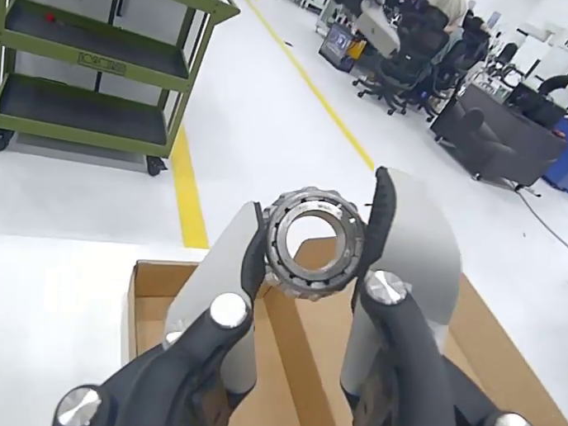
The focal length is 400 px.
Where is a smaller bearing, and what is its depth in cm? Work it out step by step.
Pixel: (302, 281)
Endpoints: (314, 188), (314, 298)
Size in the image = 298 − 188 = 110 px
Actual size ≈ 3.4 cm
Depth = focal length × actual size ÷ size in the image = 400 × 3.4 ÷ 110 = 12.4 cm
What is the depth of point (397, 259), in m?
0.10
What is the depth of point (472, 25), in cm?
423.9
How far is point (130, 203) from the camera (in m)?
1.54
